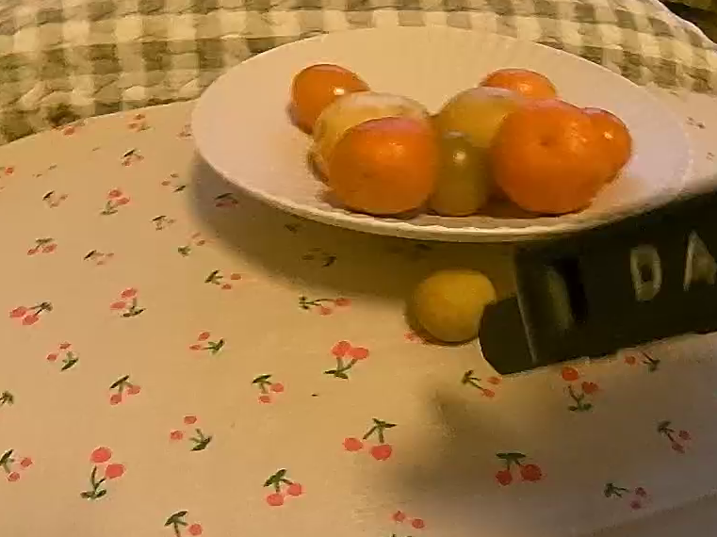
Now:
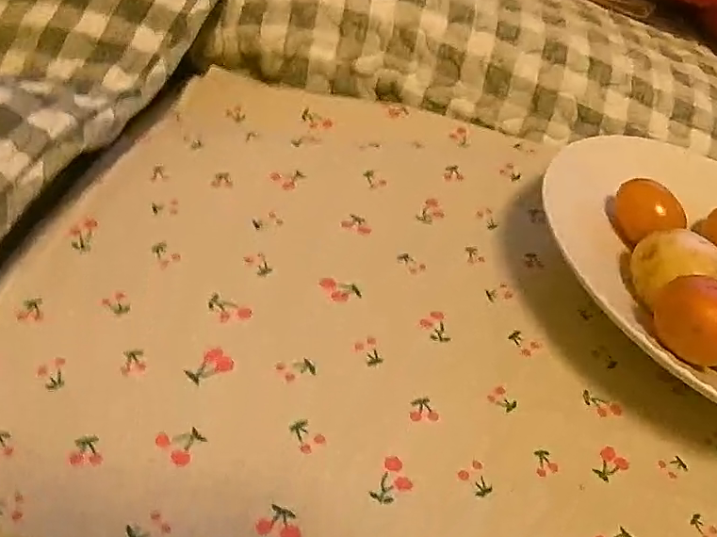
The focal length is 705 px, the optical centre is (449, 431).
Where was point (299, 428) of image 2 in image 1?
[5, 460]
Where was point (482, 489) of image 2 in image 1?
[201, 441]
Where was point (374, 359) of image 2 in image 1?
[69, 362]
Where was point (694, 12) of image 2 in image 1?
out of view
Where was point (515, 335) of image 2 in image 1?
[214, 276]
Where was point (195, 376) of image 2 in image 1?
out of view
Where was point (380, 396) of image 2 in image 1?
[78, 394]
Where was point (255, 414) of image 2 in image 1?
out of view
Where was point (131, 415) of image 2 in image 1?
out of view
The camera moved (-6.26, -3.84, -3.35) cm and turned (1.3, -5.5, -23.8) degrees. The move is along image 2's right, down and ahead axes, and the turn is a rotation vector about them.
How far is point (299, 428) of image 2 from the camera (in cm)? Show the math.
In image 1: (5, 460)
Lens distortion: too large to triangulate
Depth ≈ 23.4 cm
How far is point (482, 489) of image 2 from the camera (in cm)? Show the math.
In image 1: (201, 441)
Lens distortion: too large to triangulate
Depth ≈ 24.1 cm
